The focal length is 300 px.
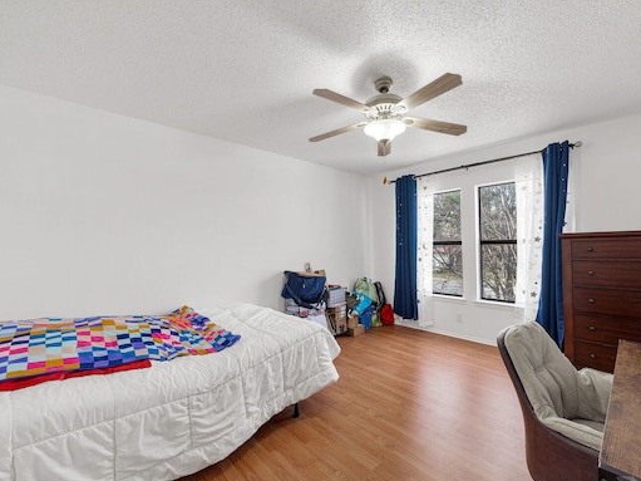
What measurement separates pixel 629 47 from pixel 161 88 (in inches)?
119

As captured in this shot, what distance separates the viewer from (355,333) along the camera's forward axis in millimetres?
4178

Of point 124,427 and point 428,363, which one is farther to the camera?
point 428,363

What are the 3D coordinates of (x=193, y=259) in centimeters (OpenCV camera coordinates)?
(-125, 19, 313)

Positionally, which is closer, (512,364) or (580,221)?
(512,364)

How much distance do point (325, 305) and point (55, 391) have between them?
9.42ft

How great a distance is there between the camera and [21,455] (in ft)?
4.25

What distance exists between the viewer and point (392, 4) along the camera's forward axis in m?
1.41

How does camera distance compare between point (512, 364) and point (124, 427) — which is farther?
point (124, 427)

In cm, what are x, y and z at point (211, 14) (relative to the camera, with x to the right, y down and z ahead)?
(-53, -112, 155)

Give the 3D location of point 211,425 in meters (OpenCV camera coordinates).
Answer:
(-0.60, 1.05, 1.74)

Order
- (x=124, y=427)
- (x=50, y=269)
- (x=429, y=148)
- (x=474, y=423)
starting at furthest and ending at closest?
(x=429, y=148), (x=50, y=269), (x=474, y=423), (x=124, y=427)

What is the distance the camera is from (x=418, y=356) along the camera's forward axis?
10.9 feet

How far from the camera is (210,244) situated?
325 centimetres

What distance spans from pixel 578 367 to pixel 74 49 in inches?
171

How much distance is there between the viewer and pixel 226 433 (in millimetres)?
1784

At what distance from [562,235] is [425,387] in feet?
5.97

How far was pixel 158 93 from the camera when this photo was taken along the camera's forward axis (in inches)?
93.1

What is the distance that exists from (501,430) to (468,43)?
98.0 inches

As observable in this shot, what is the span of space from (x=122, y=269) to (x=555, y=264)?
4.13 meters

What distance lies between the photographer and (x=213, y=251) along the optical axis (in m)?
3.27

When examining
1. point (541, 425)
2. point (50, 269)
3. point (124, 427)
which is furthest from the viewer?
point (50, 269)

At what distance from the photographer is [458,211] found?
3.98 meters
